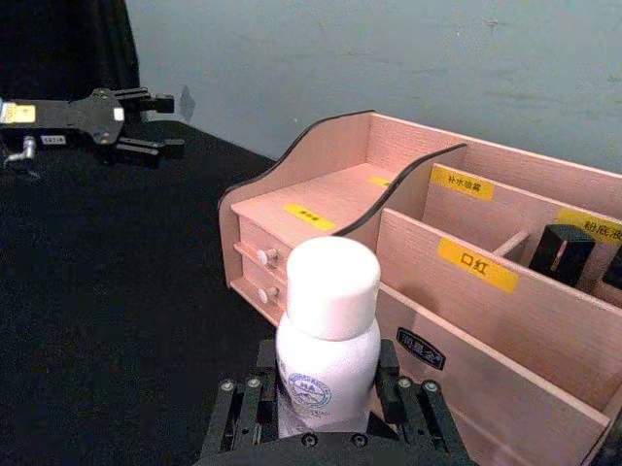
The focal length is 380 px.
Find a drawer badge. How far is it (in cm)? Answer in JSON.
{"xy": [415, 345], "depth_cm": 20.9}
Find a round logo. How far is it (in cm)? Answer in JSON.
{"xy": [309, 392], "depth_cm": 13.7}
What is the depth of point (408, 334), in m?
0.21
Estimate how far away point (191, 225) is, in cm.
45.3
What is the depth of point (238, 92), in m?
0.67
